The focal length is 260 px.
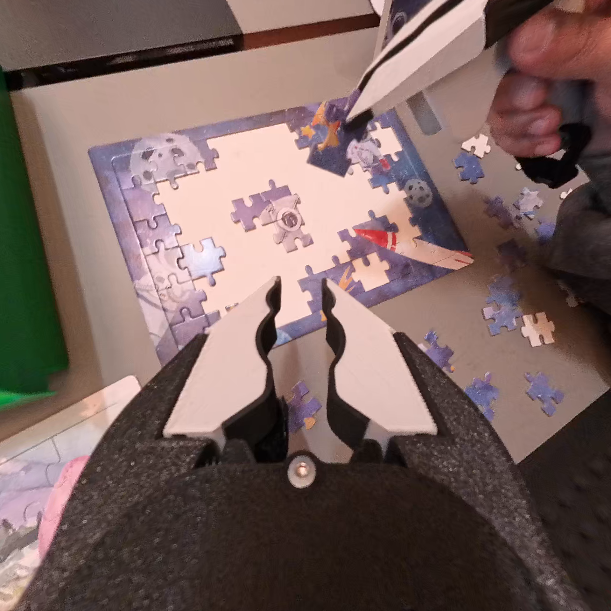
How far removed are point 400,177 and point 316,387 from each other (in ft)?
0.744

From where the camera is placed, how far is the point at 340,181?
0.835 ft

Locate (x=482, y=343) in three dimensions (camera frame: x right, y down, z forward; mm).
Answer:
(169, 37, 245)

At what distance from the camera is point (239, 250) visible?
225mm

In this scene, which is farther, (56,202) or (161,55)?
(161,55)

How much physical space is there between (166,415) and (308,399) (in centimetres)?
15.6

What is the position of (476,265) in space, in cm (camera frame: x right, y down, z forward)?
(17.4, -4.1, 26.1)

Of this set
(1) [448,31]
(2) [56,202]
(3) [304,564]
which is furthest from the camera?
(2) [56,202]

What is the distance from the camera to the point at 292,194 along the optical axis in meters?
0.243

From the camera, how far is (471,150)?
11.44 inches

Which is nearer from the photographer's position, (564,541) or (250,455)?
(250,455)

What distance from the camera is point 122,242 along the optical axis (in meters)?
0.209

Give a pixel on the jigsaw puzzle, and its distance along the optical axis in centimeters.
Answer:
(264, 205), 23.6 centimeters

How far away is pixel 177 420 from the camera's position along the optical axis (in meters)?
0.065

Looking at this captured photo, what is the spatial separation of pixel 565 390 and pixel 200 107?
0.445 meters

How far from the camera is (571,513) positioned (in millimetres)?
203

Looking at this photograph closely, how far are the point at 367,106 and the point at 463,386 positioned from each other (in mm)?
231

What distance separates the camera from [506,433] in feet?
0.757
